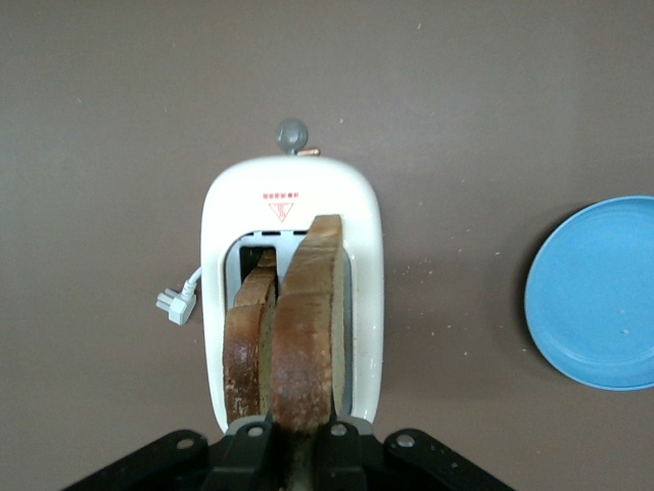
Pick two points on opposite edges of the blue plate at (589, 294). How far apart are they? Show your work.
Actual size ≈ 18.5 cm
Opposite edges: (589, 207), (589, 385)
Size in pixels = 385 − 207 = 178 px
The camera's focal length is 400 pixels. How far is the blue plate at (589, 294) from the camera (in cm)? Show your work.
Depth = focal length × actual size ÷ size in pixels = 400 × 18.5 ÷ 178 = 41.6 cm
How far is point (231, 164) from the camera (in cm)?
42.7
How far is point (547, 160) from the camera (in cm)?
40.2
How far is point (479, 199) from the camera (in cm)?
41.3
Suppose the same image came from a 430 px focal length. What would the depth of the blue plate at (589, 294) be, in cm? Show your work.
Depth = focal length × actual size ÷ size in pixels = 430 × 18.5 ÷ 178 = 44.7 cm
